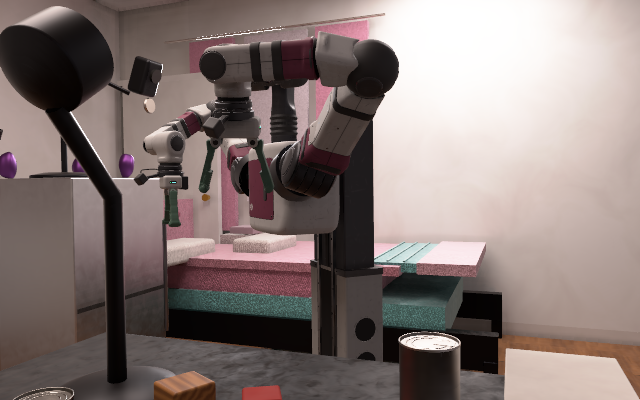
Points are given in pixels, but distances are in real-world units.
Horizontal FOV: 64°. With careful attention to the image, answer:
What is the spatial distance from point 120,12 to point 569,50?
12.397ft

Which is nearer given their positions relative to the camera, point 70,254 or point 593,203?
point 70,254

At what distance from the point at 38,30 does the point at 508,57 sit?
3.48 metres

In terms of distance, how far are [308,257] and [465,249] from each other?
3.234 feet

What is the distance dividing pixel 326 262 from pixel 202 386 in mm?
649

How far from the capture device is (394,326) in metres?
2.77

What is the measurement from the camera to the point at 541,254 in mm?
3544

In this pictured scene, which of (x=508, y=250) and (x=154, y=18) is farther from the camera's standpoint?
(x=154, y=18)

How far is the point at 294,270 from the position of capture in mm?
2958

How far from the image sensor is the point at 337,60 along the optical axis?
0.75m

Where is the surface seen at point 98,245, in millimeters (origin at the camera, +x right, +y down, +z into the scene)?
(-1006, 207, 2346)

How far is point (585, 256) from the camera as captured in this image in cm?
345.0

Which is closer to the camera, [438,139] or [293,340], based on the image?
[293,340]

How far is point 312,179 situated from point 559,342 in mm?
3115

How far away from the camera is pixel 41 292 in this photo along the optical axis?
7.495 ft

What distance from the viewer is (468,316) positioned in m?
3.60

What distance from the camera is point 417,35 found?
12.431 feet

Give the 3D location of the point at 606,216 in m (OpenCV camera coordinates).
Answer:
(1.886, 0.109, 3.399)

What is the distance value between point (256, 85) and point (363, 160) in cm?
30.1

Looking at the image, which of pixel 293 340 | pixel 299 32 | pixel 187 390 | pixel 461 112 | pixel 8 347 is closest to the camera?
pixel 187 390

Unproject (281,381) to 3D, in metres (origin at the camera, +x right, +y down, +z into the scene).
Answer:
(-0.062, 0.291, 0.827)

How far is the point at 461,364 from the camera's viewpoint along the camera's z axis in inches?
103.14

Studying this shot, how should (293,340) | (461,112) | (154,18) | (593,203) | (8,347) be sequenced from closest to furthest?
(8,347), (293,340), (593,203), (461,112), (154,18)
